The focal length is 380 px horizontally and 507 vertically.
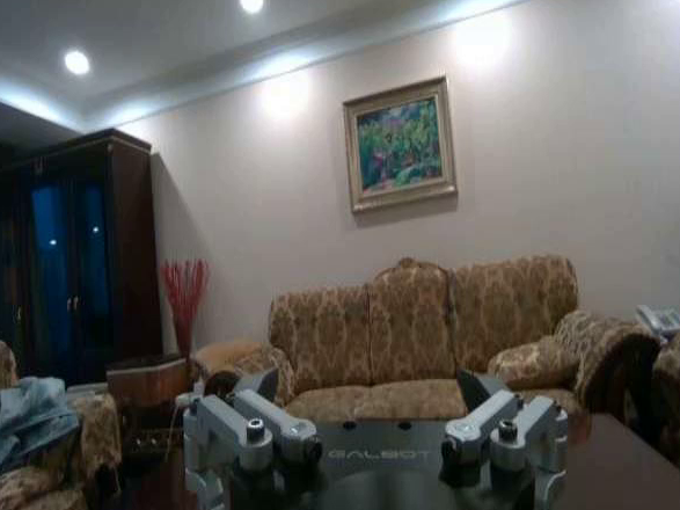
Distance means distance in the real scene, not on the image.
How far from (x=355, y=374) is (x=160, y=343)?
6.191 feet

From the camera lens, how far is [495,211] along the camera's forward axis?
266.3cm

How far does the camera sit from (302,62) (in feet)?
10.133

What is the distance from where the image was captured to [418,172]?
281.1 cm

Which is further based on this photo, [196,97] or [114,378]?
[196,97]

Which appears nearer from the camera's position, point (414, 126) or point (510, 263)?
point (510, 263)

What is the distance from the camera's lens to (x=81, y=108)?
3602mm

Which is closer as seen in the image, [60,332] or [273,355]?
[273,355]

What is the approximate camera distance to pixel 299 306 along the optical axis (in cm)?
271.2

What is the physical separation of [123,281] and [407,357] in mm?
2291

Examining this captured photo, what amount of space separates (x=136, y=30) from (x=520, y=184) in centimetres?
295.2

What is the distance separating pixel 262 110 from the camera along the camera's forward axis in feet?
10.413

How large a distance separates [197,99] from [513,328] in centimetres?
290.3

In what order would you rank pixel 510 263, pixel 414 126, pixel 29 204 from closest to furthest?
pixel 510 263 < pixel 414 126 < pixel 29 204

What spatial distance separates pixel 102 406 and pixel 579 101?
123.76 inches

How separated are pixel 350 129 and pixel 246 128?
36.22 inches

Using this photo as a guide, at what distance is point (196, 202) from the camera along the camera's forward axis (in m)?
3.318

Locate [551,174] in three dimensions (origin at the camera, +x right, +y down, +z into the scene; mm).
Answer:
(1470, -418, 2565)

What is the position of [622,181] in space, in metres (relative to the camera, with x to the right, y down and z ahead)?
(1.884, -0.367, 2.448)

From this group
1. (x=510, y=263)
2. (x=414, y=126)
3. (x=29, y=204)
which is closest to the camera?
(x=510, y=263)

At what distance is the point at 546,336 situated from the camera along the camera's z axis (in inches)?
82.11

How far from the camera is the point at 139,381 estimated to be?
2437 millimetres

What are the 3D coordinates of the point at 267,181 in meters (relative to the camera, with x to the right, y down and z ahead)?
(-0.603, -0.457, 3.142)
